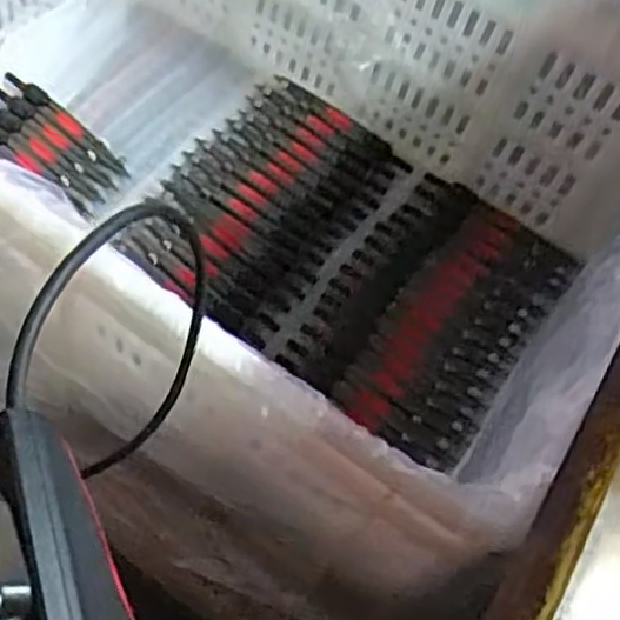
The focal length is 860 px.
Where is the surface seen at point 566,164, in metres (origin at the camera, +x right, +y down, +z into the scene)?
(0.169, -0.097, 0.624)

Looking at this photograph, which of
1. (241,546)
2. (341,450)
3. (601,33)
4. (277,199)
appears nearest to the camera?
(341,450)

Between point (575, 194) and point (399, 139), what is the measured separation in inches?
5.31

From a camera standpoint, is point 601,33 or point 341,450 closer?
point 341,450

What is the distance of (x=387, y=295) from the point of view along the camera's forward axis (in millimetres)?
626

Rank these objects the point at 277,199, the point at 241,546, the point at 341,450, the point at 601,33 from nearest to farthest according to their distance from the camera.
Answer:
the point at 341,450 → the point at 241,546 → the point at 601,33 → the point at 277,199

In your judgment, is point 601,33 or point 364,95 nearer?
point 601,33

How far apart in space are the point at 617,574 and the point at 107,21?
601mm

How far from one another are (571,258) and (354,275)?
159 millimetres

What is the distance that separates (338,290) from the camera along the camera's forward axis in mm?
619

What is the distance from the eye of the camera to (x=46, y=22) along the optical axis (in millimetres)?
665

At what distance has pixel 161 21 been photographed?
70.6 centimetres

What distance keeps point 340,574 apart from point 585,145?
33.8 cm

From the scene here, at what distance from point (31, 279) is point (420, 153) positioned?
0.360 metres

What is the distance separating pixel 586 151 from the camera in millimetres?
610

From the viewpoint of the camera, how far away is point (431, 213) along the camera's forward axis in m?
0.669

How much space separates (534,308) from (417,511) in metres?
0.306

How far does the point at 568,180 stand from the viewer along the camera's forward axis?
627mm

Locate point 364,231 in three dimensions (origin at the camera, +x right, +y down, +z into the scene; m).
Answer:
(0.036, -0.056, 0.642)

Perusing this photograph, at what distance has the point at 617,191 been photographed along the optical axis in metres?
0.615

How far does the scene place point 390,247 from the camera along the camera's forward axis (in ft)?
2.116

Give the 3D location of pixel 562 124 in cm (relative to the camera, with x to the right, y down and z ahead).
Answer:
(16.0, -11.9, 60.2)

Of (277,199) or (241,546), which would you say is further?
(277,199)
